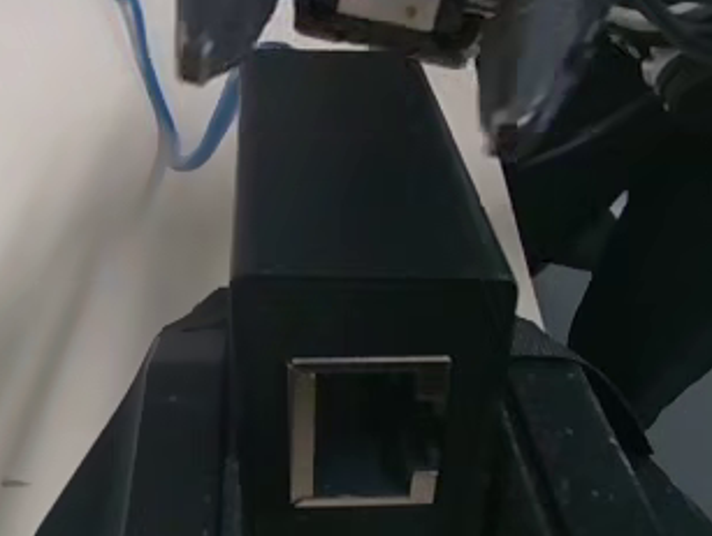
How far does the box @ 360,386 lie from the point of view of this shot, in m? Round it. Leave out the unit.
0.07
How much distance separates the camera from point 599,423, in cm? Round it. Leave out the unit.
7
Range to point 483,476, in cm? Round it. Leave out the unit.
7
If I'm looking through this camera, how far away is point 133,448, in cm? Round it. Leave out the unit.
7
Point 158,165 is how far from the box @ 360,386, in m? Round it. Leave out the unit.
0.32
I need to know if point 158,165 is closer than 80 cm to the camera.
yes
